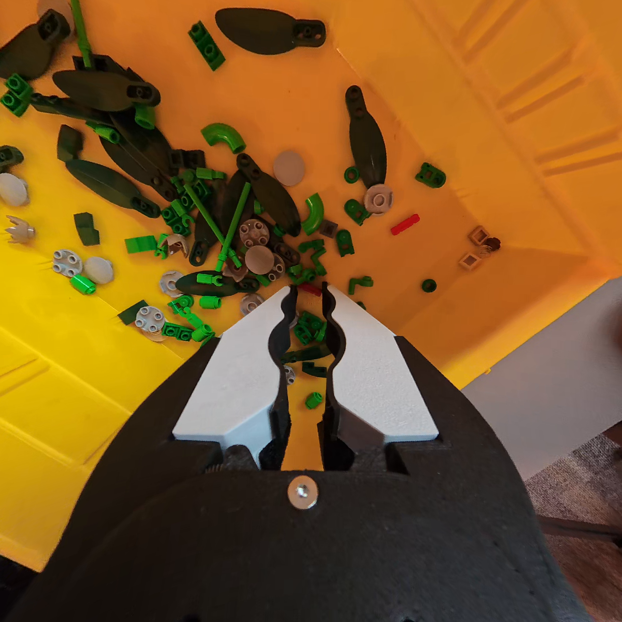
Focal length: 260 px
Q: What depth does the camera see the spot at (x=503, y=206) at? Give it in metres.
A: around 0.120 m
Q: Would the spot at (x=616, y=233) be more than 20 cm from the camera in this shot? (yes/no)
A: no
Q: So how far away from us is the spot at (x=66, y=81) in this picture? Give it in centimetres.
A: around 11.6 cm
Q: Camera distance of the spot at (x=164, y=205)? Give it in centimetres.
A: around 14.2 cm
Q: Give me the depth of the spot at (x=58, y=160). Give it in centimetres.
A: around 13.5 cm
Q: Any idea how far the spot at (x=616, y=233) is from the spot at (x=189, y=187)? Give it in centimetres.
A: around 17.5 cm
